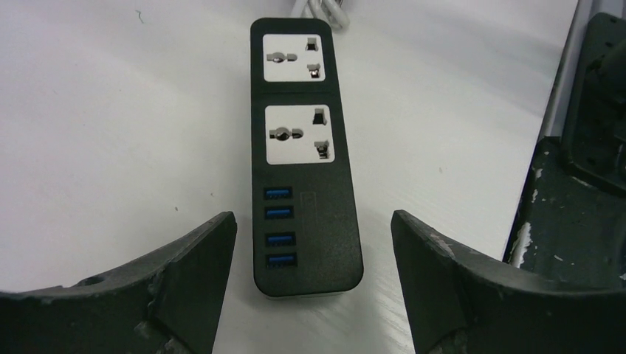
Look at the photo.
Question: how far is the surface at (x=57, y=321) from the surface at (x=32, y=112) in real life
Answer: approx 21.3cm

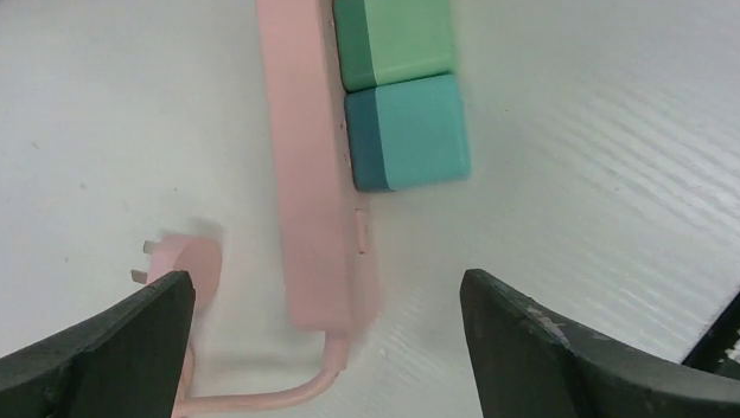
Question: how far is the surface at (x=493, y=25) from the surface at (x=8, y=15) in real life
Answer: approx 28.1cm

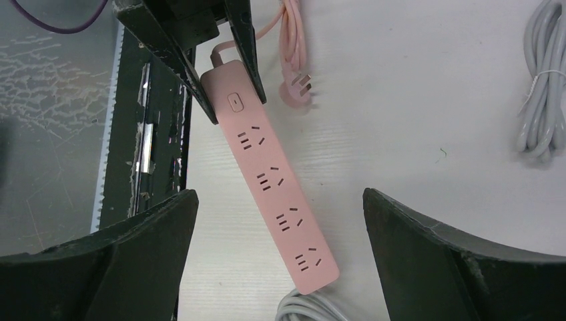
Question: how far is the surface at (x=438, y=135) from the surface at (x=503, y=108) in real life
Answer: approx 7.4cm

